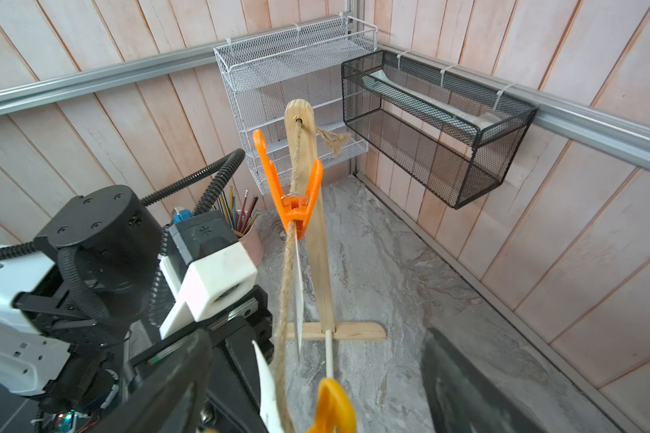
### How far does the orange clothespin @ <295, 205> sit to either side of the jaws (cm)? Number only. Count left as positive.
1.6

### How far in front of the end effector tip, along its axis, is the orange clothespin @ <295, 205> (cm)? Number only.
8.0

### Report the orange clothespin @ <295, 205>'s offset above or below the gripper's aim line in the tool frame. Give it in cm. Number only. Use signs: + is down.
-1.0

